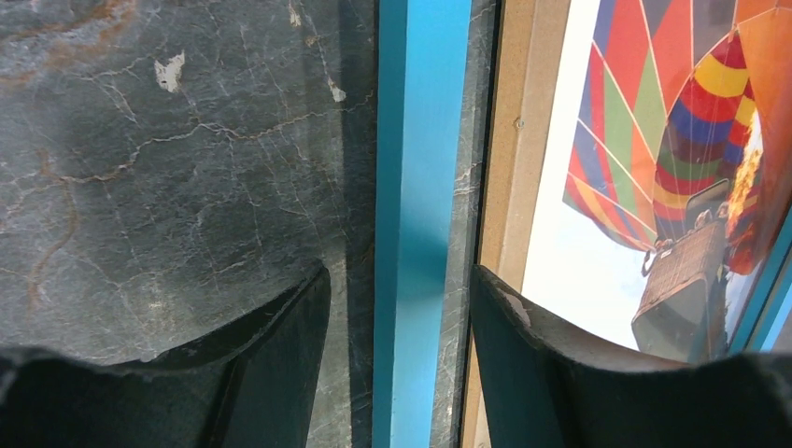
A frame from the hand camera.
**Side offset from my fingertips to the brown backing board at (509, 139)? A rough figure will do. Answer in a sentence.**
Lining my fingers up with the brown backing board at (509, 139) takes a sideways move of 5 cm right.

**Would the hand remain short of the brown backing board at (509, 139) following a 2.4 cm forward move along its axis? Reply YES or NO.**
YES

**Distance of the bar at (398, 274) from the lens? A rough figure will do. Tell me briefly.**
The scene depth at the bar at (398, 274) is 14 cm.

